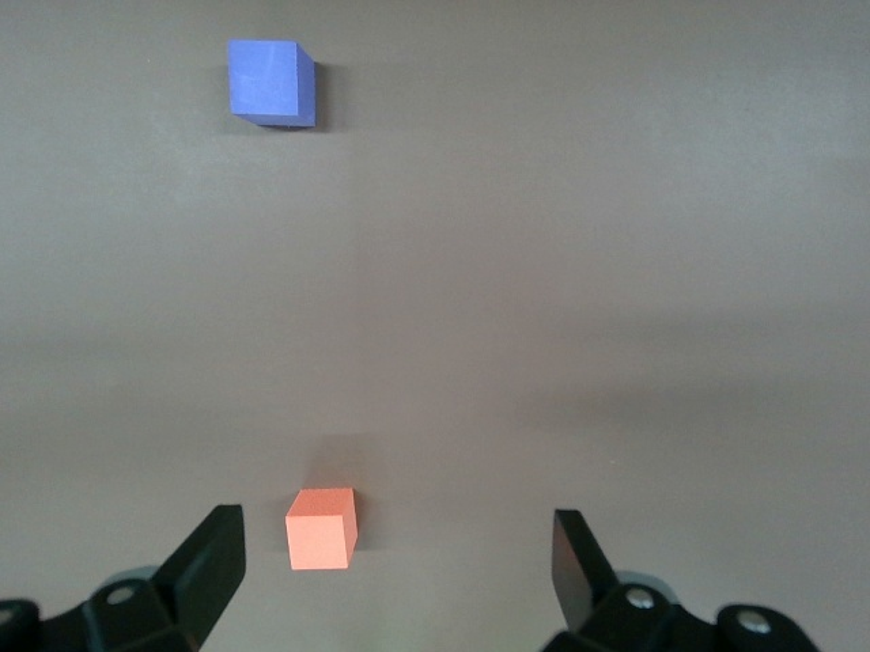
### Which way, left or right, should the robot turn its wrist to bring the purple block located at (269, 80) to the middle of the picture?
left

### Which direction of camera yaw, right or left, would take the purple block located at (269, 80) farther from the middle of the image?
right

